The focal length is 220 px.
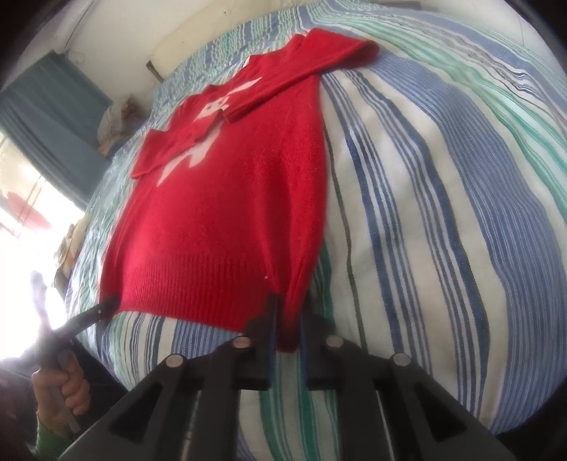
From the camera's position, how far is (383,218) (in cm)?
9.9

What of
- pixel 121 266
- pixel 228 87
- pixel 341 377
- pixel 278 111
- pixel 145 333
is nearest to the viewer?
pixel 341 377

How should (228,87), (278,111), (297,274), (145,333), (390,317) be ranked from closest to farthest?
(390,317)
(297,274)
(145,333)
(278,111)
(228,87)

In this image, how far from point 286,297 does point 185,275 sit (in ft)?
0.258

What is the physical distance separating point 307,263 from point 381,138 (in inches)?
3.60

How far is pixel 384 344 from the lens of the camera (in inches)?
3.16

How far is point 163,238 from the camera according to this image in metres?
0.175

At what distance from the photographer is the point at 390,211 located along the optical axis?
98 millimetres

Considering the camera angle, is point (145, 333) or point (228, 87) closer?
point (145, 333)

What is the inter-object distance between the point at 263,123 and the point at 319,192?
0.111 m

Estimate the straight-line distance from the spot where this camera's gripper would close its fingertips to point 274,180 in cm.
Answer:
8.0

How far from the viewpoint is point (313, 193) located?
12.0cm

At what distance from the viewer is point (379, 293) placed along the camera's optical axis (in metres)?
0.089

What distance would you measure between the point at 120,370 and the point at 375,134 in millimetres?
300

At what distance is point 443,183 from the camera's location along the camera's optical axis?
8.8 centimetres

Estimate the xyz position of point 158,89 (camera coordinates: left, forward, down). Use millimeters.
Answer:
(1098, 1298, -1325)

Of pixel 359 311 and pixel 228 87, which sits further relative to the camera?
pixel 228 87

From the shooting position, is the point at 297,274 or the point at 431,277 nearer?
the point at 431,277

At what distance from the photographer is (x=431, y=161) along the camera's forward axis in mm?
95

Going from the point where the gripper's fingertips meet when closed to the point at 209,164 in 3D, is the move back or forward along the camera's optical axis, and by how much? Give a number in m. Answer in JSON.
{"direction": "forward", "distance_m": 0.066}

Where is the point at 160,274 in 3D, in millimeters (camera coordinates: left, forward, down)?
(103, 156, 25)

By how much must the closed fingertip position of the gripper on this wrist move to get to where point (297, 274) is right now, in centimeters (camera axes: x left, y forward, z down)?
(-0.5, -2.0, -2.1)

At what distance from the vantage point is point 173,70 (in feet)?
3.975

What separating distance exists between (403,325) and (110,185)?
3.185ft

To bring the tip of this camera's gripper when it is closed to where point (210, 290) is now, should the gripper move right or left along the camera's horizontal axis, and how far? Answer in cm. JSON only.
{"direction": "left", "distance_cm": 4.8}

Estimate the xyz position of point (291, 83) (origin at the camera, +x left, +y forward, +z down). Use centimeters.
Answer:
(-0.6, 20.5, -18.6)

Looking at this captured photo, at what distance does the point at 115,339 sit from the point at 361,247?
0.249 metres
